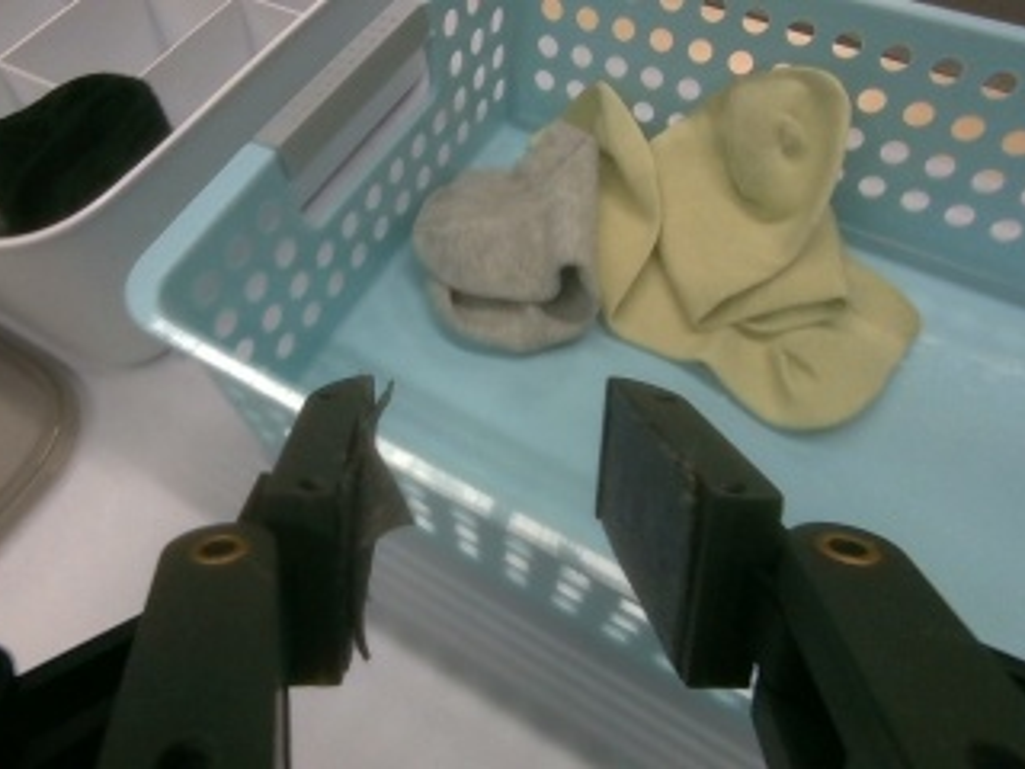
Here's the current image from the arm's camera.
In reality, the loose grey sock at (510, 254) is 7 cm wide.
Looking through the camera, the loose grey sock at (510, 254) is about 26 cm away.
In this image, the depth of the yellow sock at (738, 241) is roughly 25 cm.
